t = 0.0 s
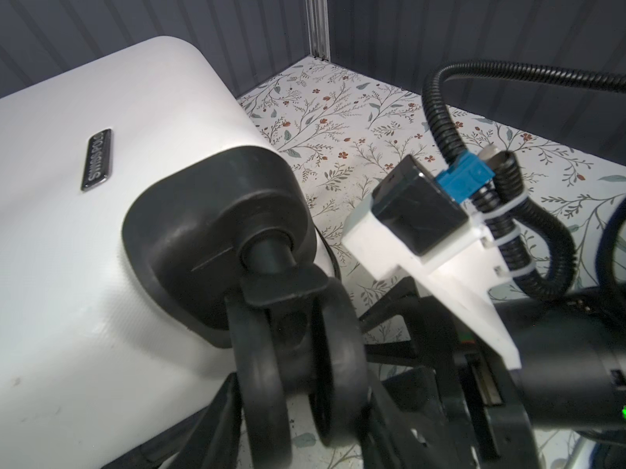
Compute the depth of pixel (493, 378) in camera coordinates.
I'd say 11.6 centimetres.
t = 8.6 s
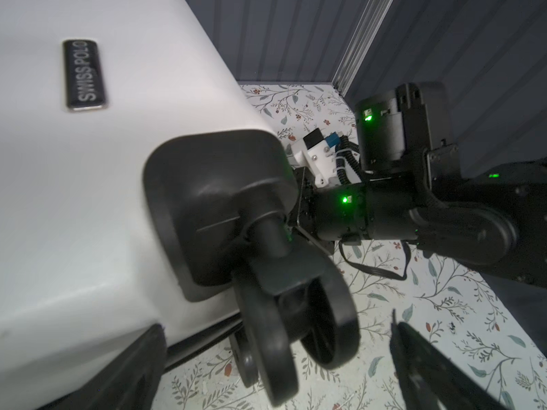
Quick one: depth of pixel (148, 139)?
Maybe 10.5 centimetres.
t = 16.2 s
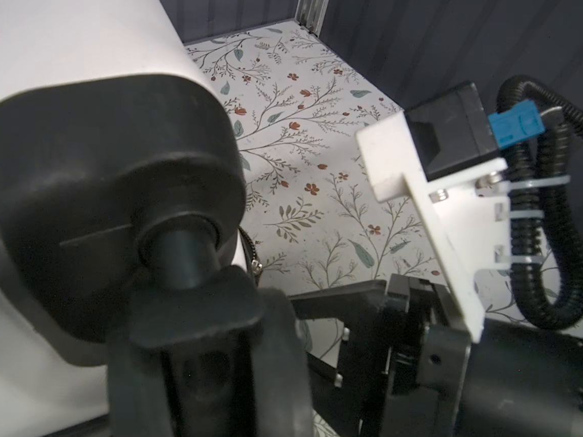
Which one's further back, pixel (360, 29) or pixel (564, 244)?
It would be pixel (360, 29).
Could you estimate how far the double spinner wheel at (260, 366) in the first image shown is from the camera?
The double spinner wheel at (260, 366) in the first image shown sits about 6.8 centimetres away.
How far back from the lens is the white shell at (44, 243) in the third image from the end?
Roughly 11.4 centimetres from the viewpoint.
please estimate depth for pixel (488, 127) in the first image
I'd say 44.6 centimetres.
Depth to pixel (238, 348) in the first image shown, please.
Its depth is about 7.0 centimetres.
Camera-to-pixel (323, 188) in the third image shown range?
Roughly 41.8 centimetres from the viewpoint.
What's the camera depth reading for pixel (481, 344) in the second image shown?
Somewhere near 33.3 centimetres.
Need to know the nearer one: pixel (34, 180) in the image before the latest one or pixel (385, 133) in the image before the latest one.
Pixel (34, 180) in the image before the latest one is closer to the camera.
